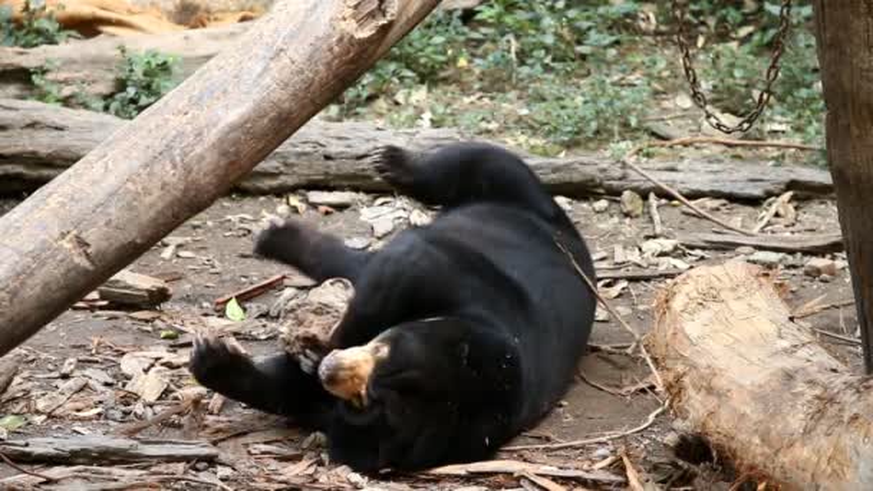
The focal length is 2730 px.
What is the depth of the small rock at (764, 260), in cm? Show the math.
Opposite edges: (747, 256), (783, 260)
Actual size ≈ 19.6 cm
Apparent size = √((783 - 747)² + (260 - 256)²) = 36 px
Distance from the camera = focal length × actual size / apparent size = 2730 × 19.6 / 36 = 1486.3 cm
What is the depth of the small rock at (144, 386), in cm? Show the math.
Opposite edges: (165, 367), (140, 400)
Actual size ≈ 17.3 cm
Apparent size = √((165 - 140)² + (400 - 367)²) = 41 px
Distance from the camera = focal length × actual size / apparent size = 2730 × 17.3 / 41 = 1151.9 cm
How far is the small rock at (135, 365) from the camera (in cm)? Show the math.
Opposite edges: (119, 362), (154, 362)
Actual size ≈ 15.2 cm
Apparent size = 154 - 119 = 35 px
Distance from the camera = focal length × actual size / apparent size = 2730 × 15.2 / 35 = 1185.6 cm
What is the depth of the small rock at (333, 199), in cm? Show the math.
Opposite edges: (305, 197), (360, 198)
Actual size ≈ 32.6 cm
Apparent size = √((360 - 305)² + (198 - 197)²) = 55 px
Distance from the camera = focal length × actual size / apparent size = 2730 × 32.6 / 55 = 1618.1 cm
